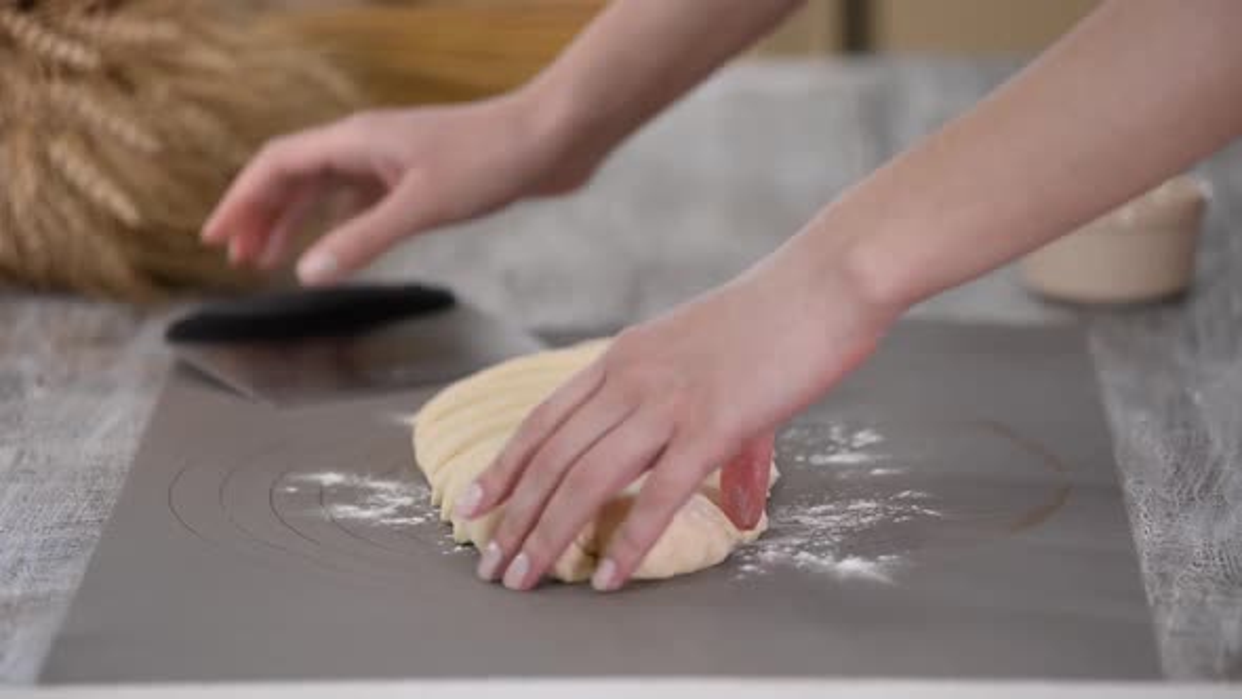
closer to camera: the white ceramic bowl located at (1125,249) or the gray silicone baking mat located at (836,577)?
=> The gray silicone baking mat.
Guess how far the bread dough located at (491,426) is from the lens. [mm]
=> Roughly 1128 mm.
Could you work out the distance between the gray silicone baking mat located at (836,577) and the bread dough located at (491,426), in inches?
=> Roughly 6.4 in.
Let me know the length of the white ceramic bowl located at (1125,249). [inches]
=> Roughly 3.4 in.
